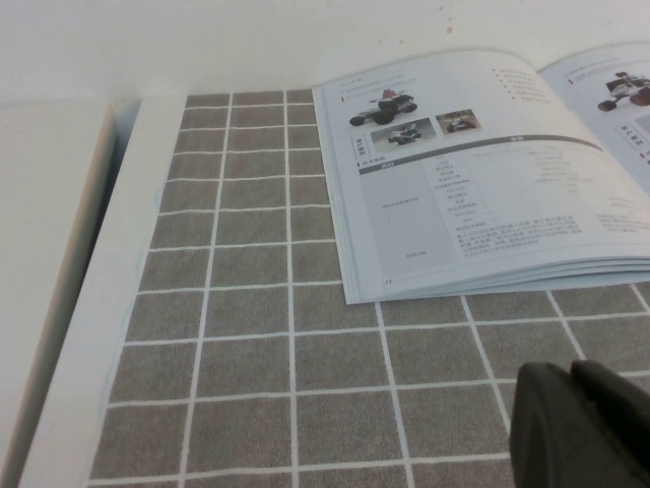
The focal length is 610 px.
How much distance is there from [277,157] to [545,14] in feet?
0.90

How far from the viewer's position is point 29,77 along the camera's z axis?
526mm

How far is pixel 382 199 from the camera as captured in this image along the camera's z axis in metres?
0.41

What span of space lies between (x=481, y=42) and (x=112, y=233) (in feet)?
1.18

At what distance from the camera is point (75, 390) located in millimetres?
306

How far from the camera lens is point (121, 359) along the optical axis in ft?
1.05

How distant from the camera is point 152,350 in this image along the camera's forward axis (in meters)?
0.32

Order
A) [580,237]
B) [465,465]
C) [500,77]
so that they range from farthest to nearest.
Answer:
1. [500,77]
2. [580,237]
3. [465,465]

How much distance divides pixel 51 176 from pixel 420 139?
0.901 ft

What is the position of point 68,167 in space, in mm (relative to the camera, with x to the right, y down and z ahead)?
(-190, -64, 466)

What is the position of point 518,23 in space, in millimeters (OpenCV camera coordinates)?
(173, -200, 541)

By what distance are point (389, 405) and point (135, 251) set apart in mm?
191

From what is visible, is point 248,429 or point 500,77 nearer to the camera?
point 248,429

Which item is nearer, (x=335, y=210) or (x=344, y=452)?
(x=344, y=452)

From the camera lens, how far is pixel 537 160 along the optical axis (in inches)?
16.30

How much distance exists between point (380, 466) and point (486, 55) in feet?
1.31

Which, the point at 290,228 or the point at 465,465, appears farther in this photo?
the point at 290,228

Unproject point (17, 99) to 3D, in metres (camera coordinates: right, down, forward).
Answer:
(-0.264, -0.133, 0.538)

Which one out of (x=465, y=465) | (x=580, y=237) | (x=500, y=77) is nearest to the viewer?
(x=465, y=465)

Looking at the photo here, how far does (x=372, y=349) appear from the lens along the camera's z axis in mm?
320

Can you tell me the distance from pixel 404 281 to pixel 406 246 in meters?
0.03

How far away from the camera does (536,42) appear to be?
555 mm

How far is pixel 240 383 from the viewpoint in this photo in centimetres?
30.5
